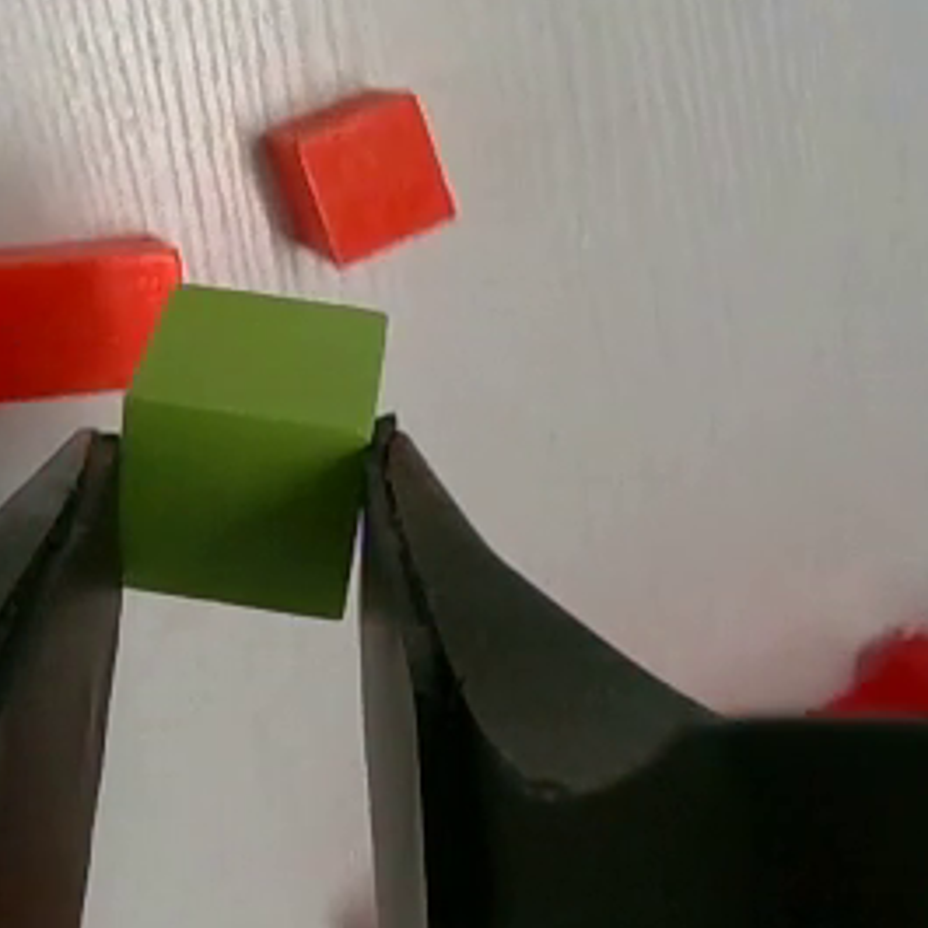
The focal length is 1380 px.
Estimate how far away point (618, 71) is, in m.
0.285
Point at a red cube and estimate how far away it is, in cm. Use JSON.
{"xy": [362, 176], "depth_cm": 25.0}
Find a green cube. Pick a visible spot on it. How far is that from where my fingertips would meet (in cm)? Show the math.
Where the fingertips would meet: pixel (244, 464), depth ≈ 14.9 cm
Green cube: pixel (250, 449), depth ≈ 14.4 cm
Ahead = object depth - fingertip depth = 14.4 - 14.9 = -0.5 cm
Right of the fingertips ≈ 0.1 cm
Down from the fingertips ≈ -0.2 cm
Straight-line distance = sqrt(ahead^2 + right^2 + down^2) = sqrt((-0.5)^2 + 0.1^2 + (-0.2)^2) = 0.5 cm
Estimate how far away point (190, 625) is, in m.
0.283
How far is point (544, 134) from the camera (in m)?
0.284
